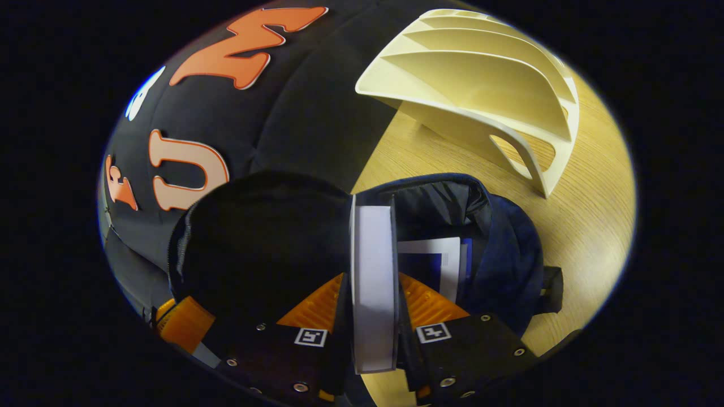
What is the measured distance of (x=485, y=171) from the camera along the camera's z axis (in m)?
0.21

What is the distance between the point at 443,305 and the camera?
0.09m

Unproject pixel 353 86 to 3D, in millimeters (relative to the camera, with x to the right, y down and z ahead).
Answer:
(-22, -334, 345)

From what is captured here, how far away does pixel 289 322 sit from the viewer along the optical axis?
0.07 metres

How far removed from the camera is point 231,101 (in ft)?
0.82

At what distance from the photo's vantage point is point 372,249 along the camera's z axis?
0.399ft

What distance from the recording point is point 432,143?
12.07 inches

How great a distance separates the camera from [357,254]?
0.392 feet

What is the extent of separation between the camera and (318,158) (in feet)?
1.49

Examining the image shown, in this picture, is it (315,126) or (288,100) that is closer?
(288,100)

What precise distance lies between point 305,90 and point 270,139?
158 mm

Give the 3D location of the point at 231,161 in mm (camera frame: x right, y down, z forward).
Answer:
(-333, -135, 356)

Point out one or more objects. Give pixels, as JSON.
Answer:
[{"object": "schoolbag", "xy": [509, 254]}, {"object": "bookshelf", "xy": [481, 73]}, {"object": "table", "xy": [588, 226]}]

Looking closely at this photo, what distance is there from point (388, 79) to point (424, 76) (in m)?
0.06

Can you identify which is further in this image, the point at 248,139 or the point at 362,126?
the point at 362,126

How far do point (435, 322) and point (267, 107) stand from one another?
0.48 m

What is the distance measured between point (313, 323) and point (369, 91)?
271mm

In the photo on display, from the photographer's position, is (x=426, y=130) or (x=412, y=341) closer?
(x=412, y=341)
